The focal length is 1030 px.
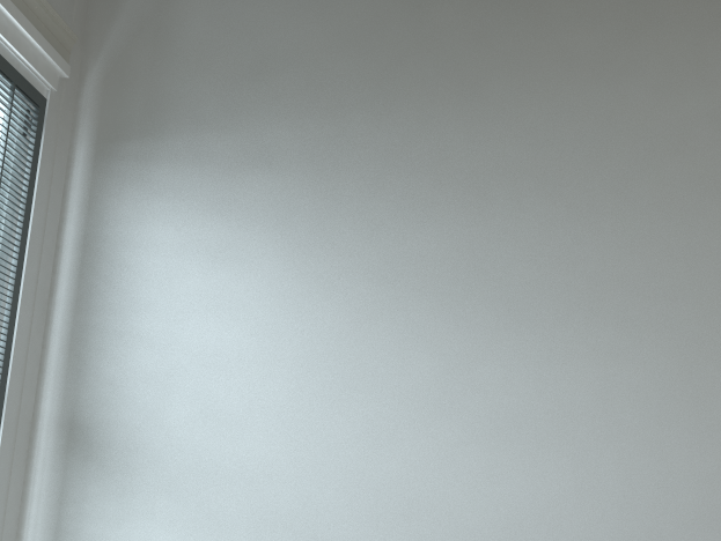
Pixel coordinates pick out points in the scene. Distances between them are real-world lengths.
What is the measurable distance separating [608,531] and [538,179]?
1139mm

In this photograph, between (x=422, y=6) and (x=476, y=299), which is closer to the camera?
(x=476, y=299)

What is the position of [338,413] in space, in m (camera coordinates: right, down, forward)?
(-0.07, 0.46, 3.25)

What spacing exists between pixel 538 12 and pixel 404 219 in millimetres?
845

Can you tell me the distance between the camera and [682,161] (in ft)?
10.9

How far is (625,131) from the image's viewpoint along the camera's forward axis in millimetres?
3368

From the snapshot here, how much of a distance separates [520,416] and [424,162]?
0.90 metres

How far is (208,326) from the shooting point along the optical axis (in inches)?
133

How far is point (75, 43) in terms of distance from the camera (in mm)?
3640

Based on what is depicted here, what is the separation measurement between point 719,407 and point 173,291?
1.78 m

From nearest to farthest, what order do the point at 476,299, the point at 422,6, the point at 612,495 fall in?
the point at 612,495 → the point at 476,299 → the point at 422,6

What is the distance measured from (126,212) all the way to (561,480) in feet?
5.55

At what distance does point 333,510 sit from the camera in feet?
10.4

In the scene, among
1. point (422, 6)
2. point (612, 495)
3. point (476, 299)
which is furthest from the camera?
point (422, 6)

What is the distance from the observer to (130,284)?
3.45 metres

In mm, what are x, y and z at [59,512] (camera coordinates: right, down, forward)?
(-972, 783, 3287)

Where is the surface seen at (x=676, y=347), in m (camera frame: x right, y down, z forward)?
(0.98, 0.24, 3.17)

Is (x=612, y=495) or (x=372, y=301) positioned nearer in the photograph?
(x=612, y=495)

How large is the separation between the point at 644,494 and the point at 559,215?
3.01 feet

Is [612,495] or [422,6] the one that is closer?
[612,495]

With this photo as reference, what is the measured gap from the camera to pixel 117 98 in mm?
3625

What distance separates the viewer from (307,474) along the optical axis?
3.22 meters

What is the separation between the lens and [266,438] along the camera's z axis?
3.26 m
